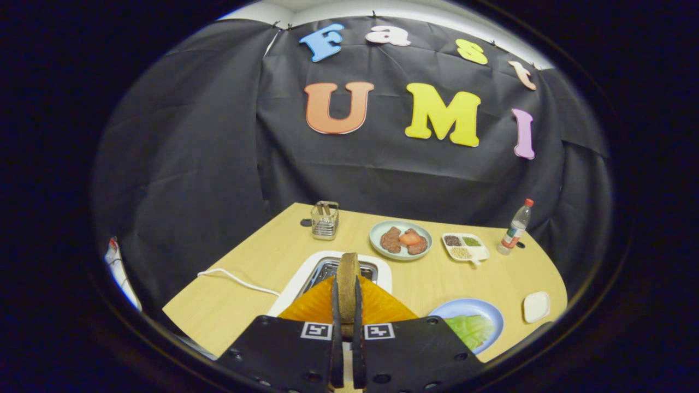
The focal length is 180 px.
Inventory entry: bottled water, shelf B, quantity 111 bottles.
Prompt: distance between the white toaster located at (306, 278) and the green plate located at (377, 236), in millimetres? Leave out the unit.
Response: 387

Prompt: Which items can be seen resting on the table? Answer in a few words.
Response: Toaster, plates, divided tray, bottle, wire holder, small white dish

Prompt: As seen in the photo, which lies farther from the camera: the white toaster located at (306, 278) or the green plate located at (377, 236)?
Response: green plate

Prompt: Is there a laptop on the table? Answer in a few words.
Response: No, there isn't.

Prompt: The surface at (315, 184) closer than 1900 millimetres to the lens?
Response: yes

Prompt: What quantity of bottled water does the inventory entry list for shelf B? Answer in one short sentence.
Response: The entry lists 111 bottles.

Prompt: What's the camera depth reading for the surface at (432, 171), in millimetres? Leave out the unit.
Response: 700

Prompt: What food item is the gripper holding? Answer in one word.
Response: Bread

